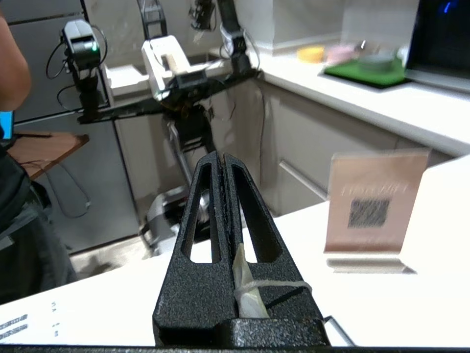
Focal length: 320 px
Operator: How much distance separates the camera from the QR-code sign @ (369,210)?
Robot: 38.9 centimetres.
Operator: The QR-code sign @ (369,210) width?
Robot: 4.3 centimetres.
